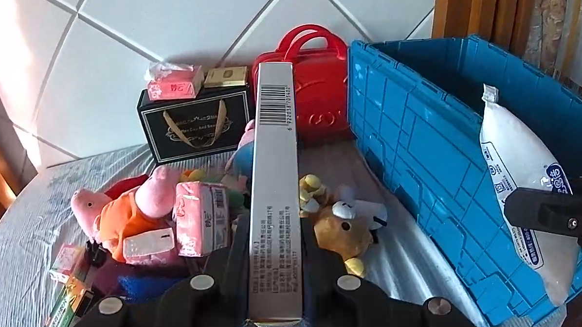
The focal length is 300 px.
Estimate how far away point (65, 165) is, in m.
0.803
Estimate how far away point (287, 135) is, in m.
0.124
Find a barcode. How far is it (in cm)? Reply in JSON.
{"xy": [274, 95], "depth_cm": 13.8}
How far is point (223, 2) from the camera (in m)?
0.698
